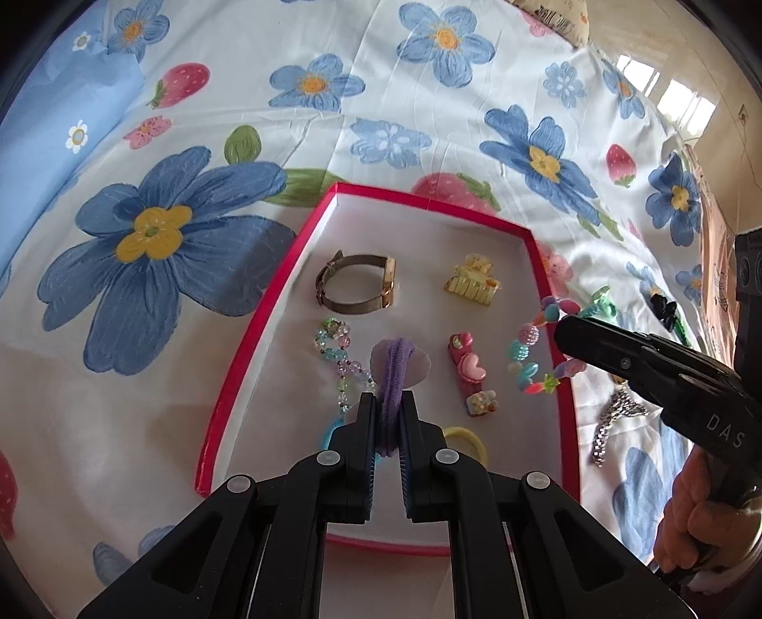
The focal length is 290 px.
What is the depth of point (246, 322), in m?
0.186
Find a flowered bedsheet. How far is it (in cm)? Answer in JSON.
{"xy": [207, 140], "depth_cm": 26.6}
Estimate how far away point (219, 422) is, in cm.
13.3
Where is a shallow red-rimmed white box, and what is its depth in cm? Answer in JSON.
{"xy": [274, 413], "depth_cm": 16.1}
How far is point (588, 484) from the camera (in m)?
0.155
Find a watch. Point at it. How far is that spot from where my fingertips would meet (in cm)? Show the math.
Where the fingertips would meet: at (385, 402), depth ≈ 13.1 cm
Watch: at (339, 261), depth ≈ 22.8 cm
Ahead = object depth - fingertip depth = 22.8 - 13.1 = 9.7 cm
Right of the fingertips ≈ -3.7 cm
Down from the fingertips ≈ -8.7 cm
Distance = √(ahead² + right² + down²) = √(9.7² + (-3.7)² + (-8.7)²) = 13.5 cm
